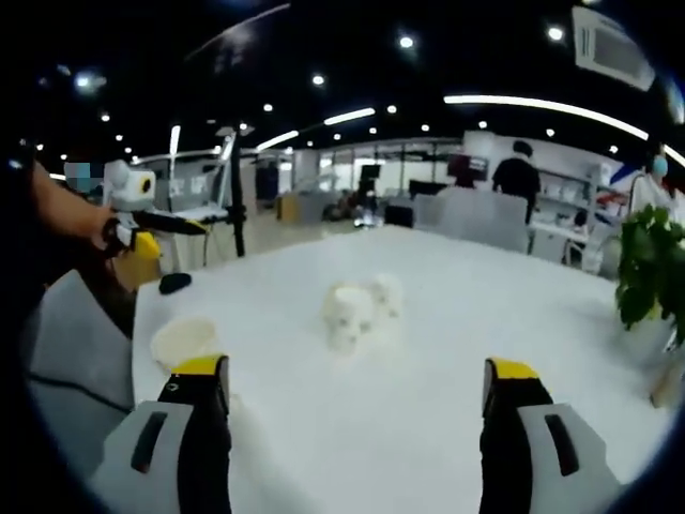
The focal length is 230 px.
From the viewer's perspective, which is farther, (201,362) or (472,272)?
(472,272)

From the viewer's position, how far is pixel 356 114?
3765mm

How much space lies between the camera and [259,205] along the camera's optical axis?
18.253 ft

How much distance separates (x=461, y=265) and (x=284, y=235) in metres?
4.20

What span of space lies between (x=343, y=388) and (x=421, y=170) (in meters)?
5.79

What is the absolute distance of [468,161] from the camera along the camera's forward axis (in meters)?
2.49

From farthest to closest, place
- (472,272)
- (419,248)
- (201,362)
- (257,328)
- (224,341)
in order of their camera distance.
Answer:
(419,248) → (472,272) → (257,328) → (224,341) → (201,362)

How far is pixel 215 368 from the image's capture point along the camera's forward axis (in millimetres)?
83

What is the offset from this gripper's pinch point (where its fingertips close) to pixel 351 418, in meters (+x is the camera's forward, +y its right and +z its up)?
(0.066, -0.014, -0.107)

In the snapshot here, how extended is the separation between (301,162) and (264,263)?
18.389 feet

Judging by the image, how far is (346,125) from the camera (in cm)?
526.0

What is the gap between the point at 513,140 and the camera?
336.1 cm

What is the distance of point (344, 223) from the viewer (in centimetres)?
547.3

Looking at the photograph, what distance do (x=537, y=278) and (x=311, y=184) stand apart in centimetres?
555.1

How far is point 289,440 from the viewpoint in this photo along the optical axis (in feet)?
0.52

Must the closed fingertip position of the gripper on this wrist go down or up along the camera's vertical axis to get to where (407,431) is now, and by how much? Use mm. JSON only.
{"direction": "down", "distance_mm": 115}

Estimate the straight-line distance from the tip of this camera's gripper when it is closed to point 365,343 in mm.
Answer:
179

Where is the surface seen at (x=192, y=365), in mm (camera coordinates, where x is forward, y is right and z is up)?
(80, -78, -51)

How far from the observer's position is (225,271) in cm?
56.1

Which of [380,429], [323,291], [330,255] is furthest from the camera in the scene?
[330,255]

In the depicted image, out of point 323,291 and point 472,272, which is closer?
point 323,291

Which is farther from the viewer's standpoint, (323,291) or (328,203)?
(328,203)

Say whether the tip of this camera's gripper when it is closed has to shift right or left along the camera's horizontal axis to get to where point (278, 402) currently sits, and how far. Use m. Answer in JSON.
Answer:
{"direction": "left", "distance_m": 0.094}

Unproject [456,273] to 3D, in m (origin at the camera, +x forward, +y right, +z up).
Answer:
(0.589, 0.287, -0.037)

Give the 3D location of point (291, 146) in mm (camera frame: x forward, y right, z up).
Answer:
(5516, -1706, 3140)

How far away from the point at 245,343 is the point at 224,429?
26.5 centimetres

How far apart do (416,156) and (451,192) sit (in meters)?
4.84
